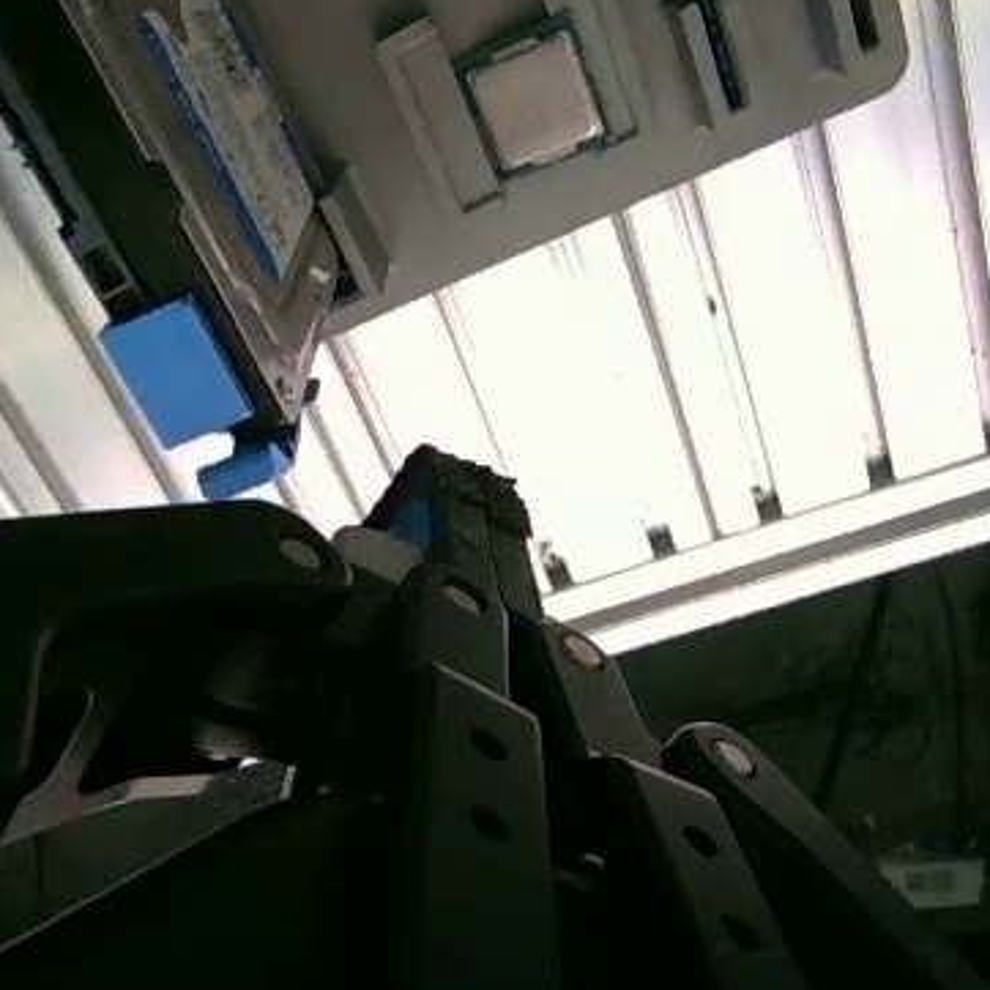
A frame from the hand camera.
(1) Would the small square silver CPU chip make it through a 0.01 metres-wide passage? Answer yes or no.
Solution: No.
